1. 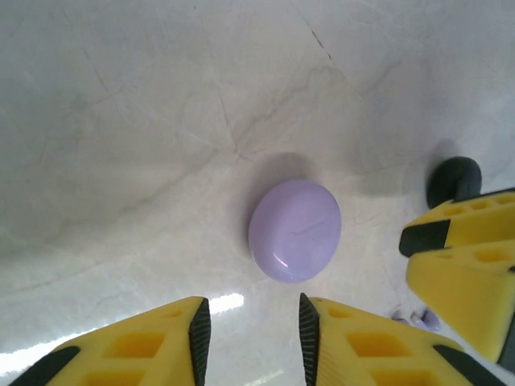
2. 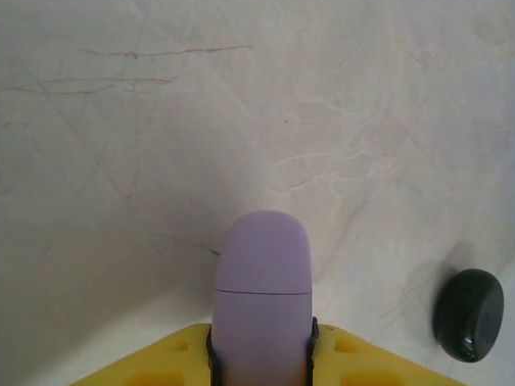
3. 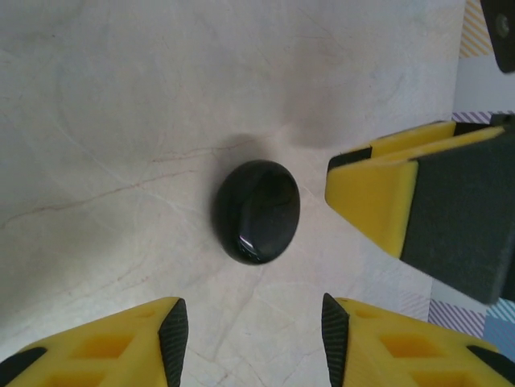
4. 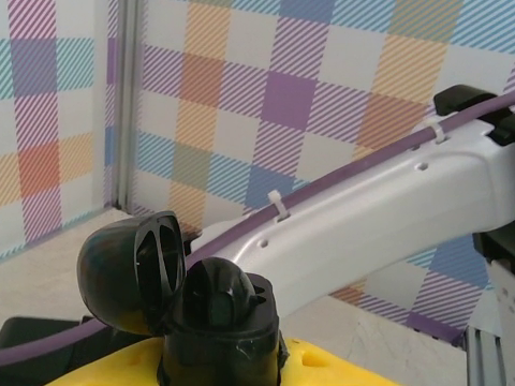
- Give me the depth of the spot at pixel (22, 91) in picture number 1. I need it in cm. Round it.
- 9 cm
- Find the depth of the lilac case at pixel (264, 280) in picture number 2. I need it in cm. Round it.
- 8 cm
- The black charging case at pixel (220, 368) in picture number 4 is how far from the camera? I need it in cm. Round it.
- 6 cm
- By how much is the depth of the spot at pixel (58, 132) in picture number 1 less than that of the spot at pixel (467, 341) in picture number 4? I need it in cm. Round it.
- 61 cm
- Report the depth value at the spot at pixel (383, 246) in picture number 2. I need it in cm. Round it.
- 17 cm
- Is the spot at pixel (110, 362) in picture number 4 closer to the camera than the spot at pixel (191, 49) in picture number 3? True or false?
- true
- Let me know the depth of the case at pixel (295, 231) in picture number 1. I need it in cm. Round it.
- 14 cm
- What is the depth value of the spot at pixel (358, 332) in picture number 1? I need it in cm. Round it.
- 7 cm
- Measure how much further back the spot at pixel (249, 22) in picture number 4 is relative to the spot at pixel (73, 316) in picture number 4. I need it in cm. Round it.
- 16 cm
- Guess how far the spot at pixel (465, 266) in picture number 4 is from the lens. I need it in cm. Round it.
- 72 cm
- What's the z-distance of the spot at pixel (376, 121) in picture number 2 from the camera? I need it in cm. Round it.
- 16 cm
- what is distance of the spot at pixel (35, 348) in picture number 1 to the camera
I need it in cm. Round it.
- 11 cm
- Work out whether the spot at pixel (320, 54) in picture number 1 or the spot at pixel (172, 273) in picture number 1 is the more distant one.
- the spot at pixel (320, 54) in picture number 1
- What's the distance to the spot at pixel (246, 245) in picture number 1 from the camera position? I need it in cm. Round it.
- 15 cm
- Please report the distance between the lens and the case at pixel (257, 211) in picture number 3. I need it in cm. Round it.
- 14 cm
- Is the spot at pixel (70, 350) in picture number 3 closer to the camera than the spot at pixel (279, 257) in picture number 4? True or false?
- true
